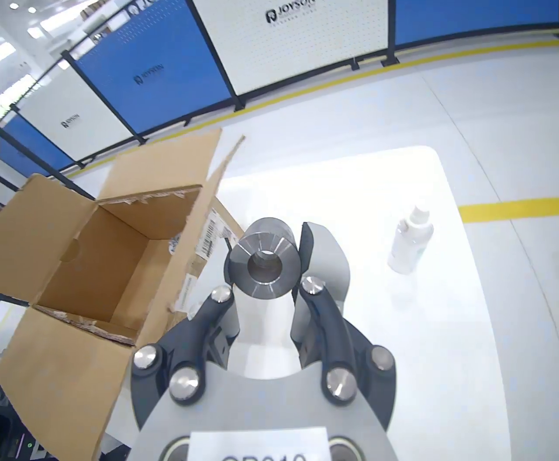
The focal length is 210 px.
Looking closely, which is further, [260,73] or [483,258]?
[260,73]

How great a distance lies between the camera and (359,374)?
0.214 feet

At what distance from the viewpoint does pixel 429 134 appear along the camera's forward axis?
129.8 centimetres

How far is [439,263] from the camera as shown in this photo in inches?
11.40

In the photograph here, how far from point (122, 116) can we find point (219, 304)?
11.344ft

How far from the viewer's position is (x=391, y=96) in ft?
5.312

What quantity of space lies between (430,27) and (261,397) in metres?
2.786

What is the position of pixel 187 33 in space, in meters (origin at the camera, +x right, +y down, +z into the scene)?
(-0.802, -1.822, 1.803)

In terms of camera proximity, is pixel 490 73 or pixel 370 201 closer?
pixel 370 201

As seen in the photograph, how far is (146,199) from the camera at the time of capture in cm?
39.3

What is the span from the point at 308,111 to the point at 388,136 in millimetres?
793

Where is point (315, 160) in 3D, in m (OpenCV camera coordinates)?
(0.296, -0.500, 1.515)

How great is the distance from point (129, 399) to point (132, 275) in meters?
0.252

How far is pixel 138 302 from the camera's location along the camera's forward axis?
44.6 cm

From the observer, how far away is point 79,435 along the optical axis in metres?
0.178

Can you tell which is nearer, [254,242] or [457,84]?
[254,242]

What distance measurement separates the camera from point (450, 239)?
300 mm

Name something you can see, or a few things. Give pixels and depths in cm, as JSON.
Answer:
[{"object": "steel cylinder", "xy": [262, 268], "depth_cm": 10.6}]
